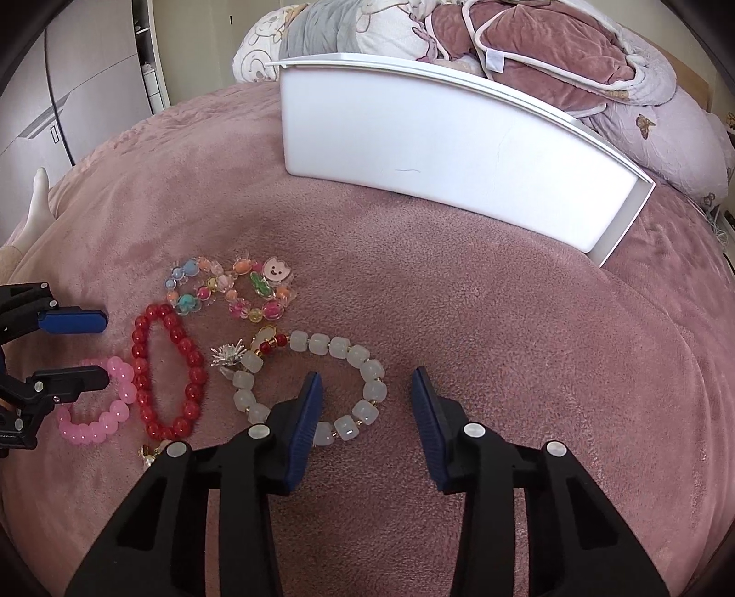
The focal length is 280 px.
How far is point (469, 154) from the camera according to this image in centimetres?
16.2

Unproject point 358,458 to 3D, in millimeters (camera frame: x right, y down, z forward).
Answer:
(-3, 60, 99)

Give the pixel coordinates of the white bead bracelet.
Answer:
(374, 391)

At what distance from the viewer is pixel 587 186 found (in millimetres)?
147

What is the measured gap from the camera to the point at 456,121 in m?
0.14

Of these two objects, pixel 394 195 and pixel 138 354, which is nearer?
pixel 138 354

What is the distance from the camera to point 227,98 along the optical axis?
2.197 ft

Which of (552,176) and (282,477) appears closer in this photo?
(282,477)

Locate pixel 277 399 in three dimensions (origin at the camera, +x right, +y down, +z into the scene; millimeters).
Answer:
(-40, 42, 116)

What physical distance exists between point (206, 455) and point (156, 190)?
227mm

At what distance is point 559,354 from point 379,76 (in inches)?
7.46

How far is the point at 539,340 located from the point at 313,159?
0.20m

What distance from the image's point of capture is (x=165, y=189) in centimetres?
18.3

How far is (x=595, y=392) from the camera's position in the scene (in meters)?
0.11

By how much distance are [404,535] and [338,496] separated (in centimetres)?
3.0

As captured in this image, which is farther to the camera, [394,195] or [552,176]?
[394,195]

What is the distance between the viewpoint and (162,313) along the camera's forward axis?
0.13 m

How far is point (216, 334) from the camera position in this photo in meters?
0.14
